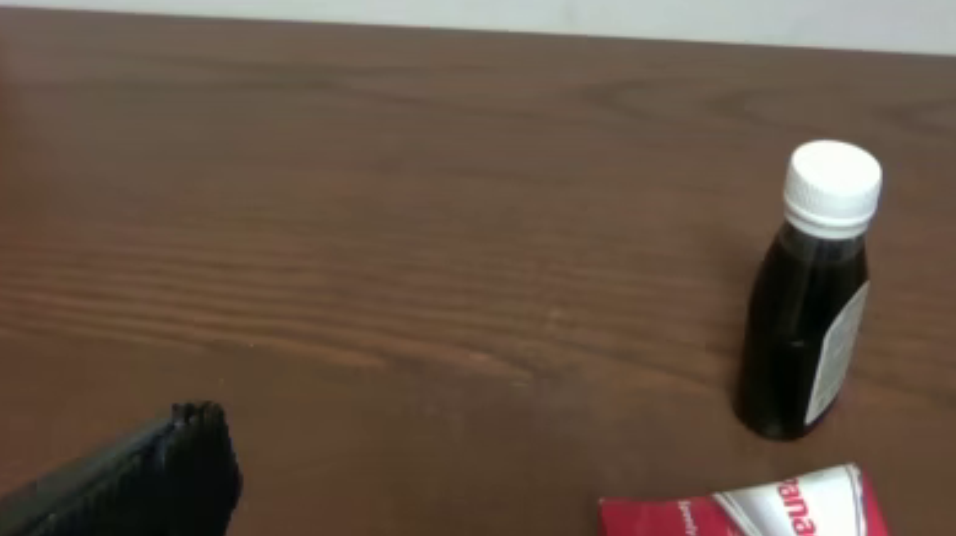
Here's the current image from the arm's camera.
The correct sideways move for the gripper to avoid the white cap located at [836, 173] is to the left.
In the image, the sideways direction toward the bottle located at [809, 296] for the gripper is right.
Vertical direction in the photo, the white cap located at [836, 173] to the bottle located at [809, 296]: down.
